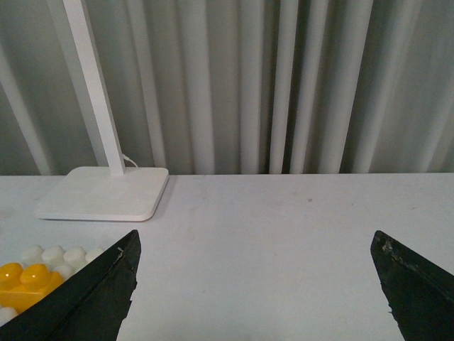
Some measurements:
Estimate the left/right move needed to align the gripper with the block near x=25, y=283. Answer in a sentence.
The side offset from the fingertips to the block near x=25, y=283 works out to 8.9 inches left.
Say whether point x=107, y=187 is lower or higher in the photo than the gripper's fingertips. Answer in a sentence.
Point x=107, y=187 is higher in the photo.
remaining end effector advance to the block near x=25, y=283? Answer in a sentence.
The forward offset of the block near x=25, y=283 from the gripper's fingertips along the gripper's pointing direction is 4.9 inches.
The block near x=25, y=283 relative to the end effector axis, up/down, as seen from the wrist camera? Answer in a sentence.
In end-effector coordinates, the vertical delta from the gripper's pointing axis to the block near x=25, y=283 is 7.2 inches down.
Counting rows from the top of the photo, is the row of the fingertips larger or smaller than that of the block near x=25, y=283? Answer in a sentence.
The row number is smaller for the fingertips.
